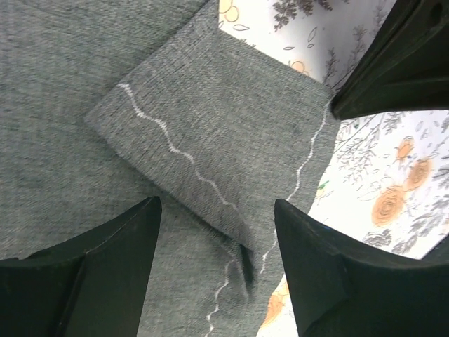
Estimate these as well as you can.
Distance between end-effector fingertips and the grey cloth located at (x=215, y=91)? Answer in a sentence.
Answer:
The separation between the fingertips and the grey cloth located at (x=215, y=91) measures 6.0 centimetres.
